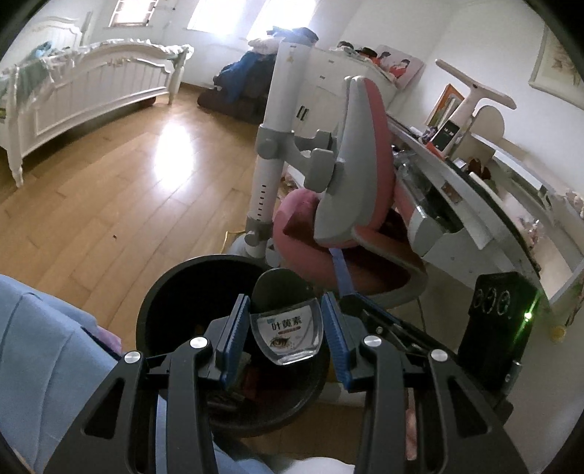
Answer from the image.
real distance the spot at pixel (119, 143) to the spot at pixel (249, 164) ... 98.8cm.
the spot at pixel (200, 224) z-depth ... 100.0cm.
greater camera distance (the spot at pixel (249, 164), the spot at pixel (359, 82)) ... The spot at pixel (249, 164).
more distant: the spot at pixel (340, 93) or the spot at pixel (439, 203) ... The spot at pixel (340, 93).
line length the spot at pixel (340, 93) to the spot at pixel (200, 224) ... 165.7cm.
